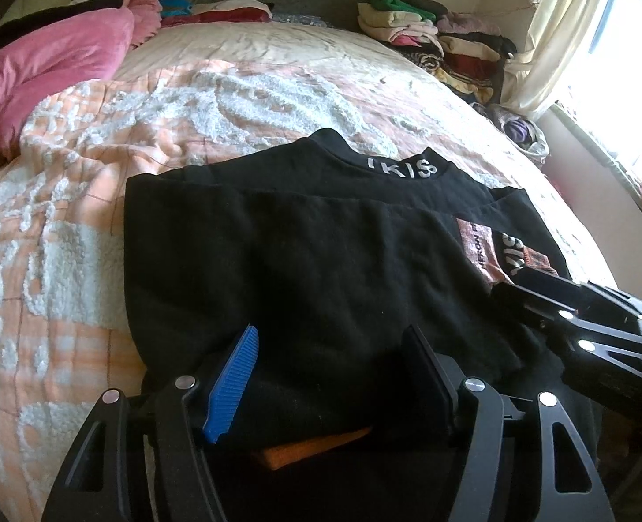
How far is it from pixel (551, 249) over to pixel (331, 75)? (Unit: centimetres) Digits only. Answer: 47.9
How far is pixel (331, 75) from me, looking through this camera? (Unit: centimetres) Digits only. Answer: 44.6
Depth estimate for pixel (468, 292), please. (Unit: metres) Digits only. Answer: 0.155
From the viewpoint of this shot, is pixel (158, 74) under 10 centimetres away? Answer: no
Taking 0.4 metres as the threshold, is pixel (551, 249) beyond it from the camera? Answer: no
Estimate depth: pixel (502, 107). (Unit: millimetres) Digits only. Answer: 1213
